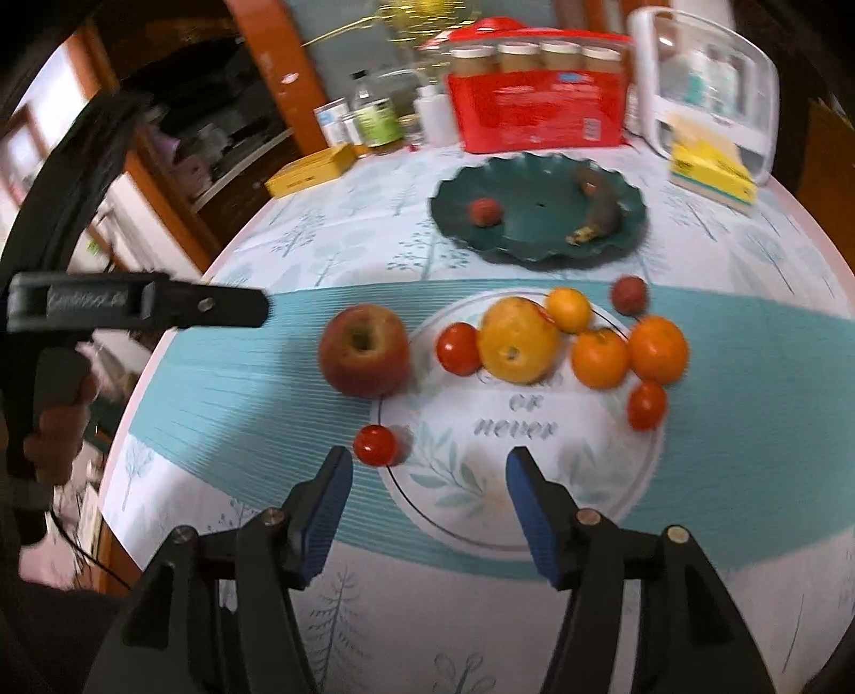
Q1. Tallying items from right to left across the image, does the tomato @ (375, 446) get tallied before the blackened banana?
A1. no

Q2. Compared with the right side of the image, does the left side show less or more of the blackened banana?
A2. less

Q3. To bring the yellow pear horizontally closer to the red apple, is moving it leftward in the image the wrong way?
A3. no

Q4. From which side of the photo should a sideways-moving cover start so that the yellow pear stays visible longer than the red apple, right or left?
A4. left

